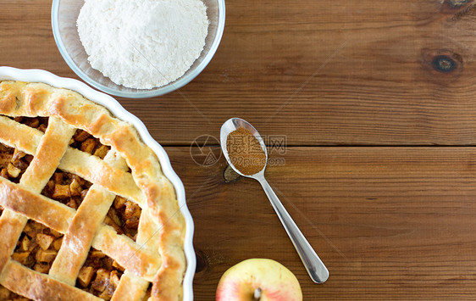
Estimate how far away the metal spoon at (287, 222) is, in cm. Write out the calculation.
Edges: (231, 117), (314, 282)
Actual size across the line of sight ≈ 13.7 cm
Apparent size = √((314 − 231)² + (282 − 117)²) = 185 px
Focal length ≈ 910 px
Depth = focal length × actual size ÷ apparent size = 910 × 13.7 ÷ 185 = 67.4 cm
